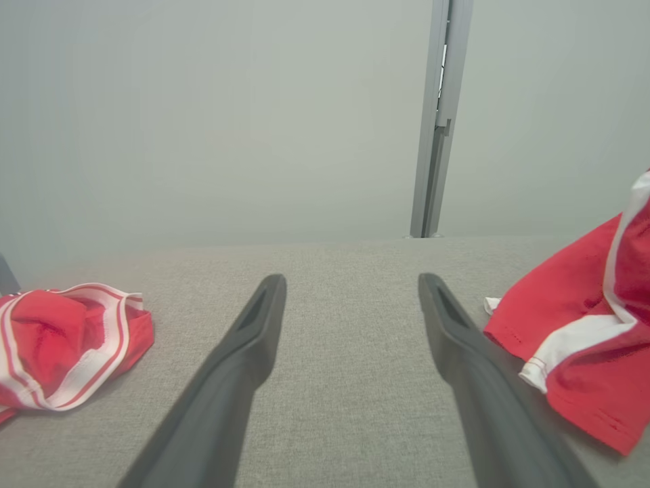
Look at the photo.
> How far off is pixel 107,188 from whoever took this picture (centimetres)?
around 70.0 centimetres
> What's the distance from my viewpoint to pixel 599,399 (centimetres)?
around 19.0 centimetres
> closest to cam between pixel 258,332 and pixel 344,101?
pixel 258,332
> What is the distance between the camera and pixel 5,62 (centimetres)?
around 59.0 centimetres
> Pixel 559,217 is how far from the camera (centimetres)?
around 76.4 centimetres
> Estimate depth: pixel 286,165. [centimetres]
around 69.3 centimetres
